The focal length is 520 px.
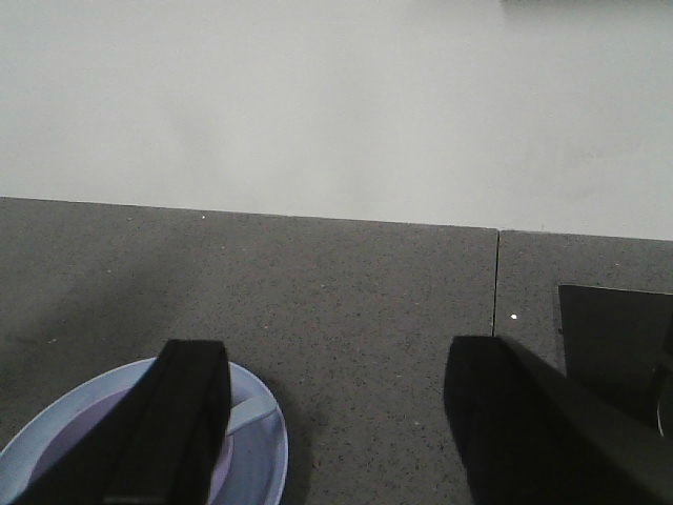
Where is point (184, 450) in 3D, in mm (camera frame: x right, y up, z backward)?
(-22, -32, -78)

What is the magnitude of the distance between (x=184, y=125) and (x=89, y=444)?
25.99 inches

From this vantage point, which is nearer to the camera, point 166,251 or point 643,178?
point 643,178

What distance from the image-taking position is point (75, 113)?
731 mm

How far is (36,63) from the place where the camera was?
2.313 ft

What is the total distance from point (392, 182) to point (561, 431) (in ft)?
1.893

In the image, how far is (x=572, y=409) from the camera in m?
0.082

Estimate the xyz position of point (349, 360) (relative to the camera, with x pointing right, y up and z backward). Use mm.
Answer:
(12, -114, -480)

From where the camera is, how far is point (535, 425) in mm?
81

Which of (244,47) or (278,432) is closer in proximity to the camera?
(278,432)

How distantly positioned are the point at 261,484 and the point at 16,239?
0.574m

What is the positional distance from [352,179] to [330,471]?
1.208 ft

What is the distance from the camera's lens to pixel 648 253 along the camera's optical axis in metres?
0.572

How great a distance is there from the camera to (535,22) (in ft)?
1.669

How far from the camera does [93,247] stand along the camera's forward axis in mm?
701

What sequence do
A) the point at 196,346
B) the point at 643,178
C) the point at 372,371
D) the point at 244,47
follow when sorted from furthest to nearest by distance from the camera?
the point at 244,47
the point at 643,178
the point at 372,371
the point at 196,346

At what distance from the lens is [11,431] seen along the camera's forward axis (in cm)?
45.7

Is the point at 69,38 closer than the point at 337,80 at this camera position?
No

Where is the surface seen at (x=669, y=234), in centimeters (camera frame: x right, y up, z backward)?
(37.0, 0.4, -58.2)

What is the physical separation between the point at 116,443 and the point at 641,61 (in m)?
0.569

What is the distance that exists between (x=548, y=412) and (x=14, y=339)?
615 millimetres

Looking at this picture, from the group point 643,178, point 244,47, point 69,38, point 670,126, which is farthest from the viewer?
point 69,38

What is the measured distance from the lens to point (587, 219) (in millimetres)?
600
